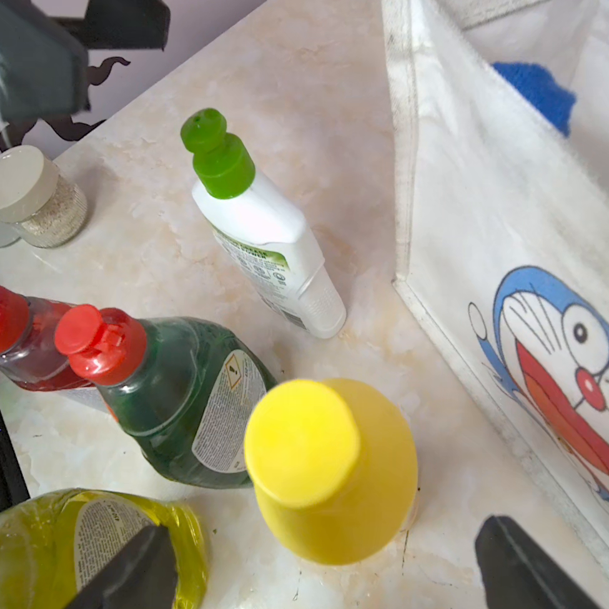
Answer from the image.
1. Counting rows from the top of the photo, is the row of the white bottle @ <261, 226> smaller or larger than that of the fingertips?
Smaller
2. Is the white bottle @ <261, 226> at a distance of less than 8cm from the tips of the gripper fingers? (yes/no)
No
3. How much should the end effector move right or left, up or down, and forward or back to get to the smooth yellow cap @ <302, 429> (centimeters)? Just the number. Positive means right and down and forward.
-0.7, -1.9, 1.4
